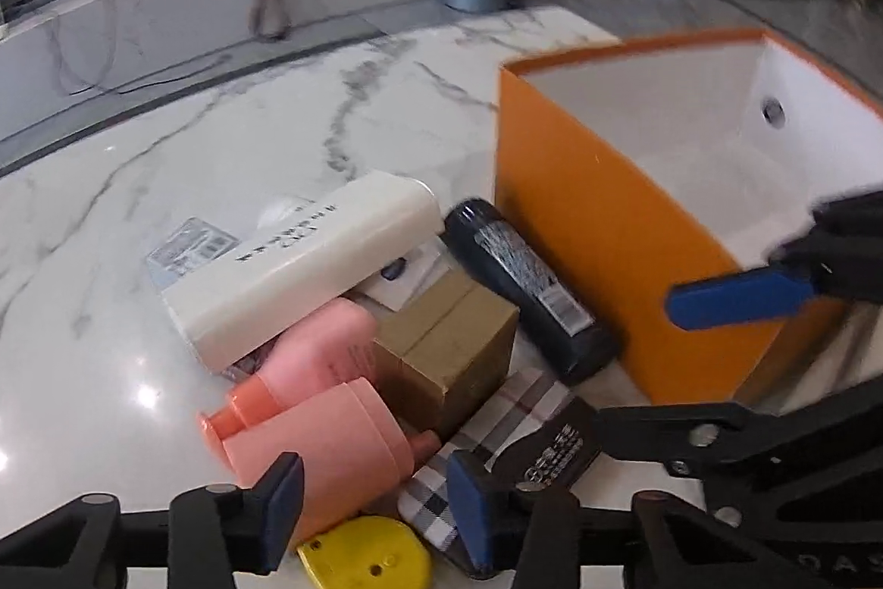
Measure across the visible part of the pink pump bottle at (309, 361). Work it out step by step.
Physical size ≈ 10.0 cm
Edge pixels: (198, 423), (377, 324)
Apparent size = √((377 - 198)² + (423 - 324)²) = 205 px
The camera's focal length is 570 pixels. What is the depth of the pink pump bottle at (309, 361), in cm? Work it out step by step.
Depth = focal length · physical size / apparent size = 570 · 10.0 / 205 = 27.8 cm
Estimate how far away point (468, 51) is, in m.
0.56
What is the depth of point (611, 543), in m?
0.09
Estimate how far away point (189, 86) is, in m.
1.43
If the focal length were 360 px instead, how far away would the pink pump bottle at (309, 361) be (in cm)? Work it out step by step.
Depth = focal length · physical size / apparent size = 360 · 10.0 / 205 = 17.6 cm
